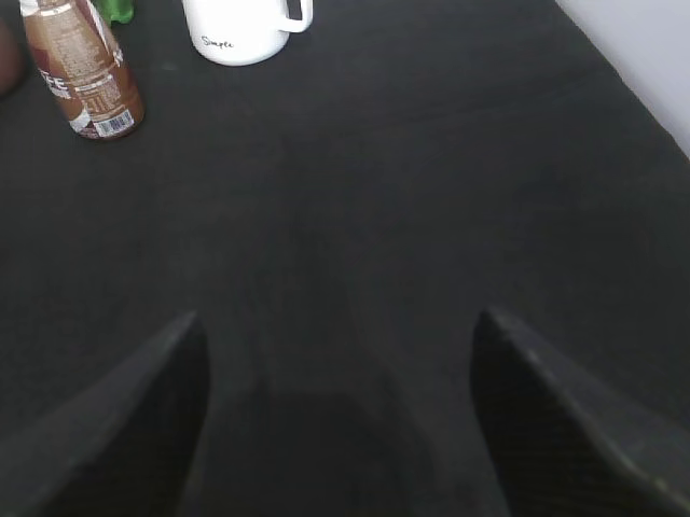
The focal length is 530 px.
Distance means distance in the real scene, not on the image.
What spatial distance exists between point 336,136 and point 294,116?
3.9 cm

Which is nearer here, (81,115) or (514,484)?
(514,484)

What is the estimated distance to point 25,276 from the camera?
327 mm

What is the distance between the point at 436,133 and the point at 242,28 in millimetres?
177

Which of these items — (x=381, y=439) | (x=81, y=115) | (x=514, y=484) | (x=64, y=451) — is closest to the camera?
(x=64, y=451)

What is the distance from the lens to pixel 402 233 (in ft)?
1.09

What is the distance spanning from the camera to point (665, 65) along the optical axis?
415mm

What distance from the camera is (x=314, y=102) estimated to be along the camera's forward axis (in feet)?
1.32

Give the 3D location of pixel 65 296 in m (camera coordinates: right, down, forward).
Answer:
(-0.168, 0.035, 0.318)

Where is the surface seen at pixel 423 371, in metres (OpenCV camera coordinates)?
(0.040, 0.071, 0.283)

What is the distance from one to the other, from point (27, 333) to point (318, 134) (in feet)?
0.73

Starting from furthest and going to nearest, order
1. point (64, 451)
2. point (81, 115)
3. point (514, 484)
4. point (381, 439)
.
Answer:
point (81, 115)
point (381, 439)
point (514, 484)
point (64, 451)

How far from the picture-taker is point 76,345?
0.30 metres

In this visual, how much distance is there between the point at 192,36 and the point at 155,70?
4.2 centimetres

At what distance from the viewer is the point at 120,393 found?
79 mm

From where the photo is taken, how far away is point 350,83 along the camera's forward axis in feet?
1.35

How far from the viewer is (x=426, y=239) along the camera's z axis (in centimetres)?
32.9

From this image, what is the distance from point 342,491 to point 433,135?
0.24 m

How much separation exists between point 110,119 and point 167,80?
71 millimetres

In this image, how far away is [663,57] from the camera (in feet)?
1.37

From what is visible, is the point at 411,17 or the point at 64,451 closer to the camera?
the point at 64,451

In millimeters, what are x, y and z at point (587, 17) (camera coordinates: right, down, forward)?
(208, -192, 462)

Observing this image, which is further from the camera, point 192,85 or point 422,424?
point 192,85
